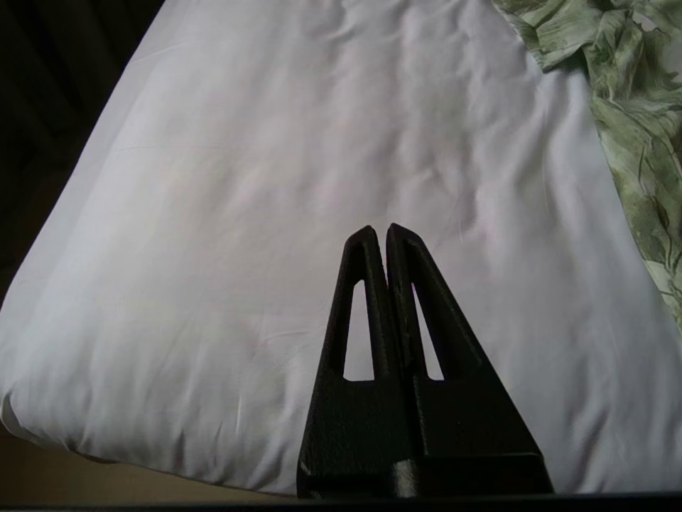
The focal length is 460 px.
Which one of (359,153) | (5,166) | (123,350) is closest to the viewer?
(123,350)

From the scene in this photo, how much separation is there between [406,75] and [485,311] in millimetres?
265

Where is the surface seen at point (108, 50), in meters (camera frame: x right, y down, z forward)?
(-0.682, -0.600, 1.330)

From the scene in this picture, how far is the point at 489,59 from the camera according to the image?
48.4 centimetres

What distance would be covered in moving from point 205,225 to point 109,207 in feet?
0.24

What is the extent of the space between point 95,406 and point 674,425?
0.35 metres

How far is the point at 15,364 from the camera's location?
28.5 centimetres

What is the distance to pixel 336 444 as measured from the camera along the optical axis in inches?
2.89

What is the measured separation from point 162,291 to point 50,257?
0.09 metres

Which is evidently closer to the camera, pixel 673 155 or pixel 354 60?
pixel 673 155

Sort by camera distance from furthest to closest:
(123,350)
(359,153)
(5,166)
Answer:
(5,166), (359,153), (123,350)

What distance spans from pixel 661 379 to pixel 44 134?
4.765 ft

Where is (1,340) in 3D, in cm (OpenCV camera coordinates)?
(-22.8, 5.6, 30.2)

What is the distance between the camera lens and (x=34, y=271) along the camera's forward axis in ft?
1.04

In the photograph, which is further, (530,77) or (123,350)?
(530,77)

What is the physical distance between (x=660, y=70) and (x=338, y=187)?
349mm

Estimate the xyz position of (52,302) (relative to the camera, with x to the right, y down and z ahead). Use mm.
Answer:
(-192, 31, 300)

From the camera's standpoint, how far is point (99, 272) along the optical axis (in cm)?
30.8

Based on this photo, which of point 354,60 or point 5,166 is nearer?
point 354,60

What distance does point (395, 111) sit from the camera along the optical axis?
0.42m

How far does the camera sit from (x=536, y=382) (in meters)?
0.29

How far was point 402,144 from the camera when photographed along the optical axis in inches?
15.71

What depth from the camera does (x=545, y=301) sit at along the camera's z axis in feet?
1.04
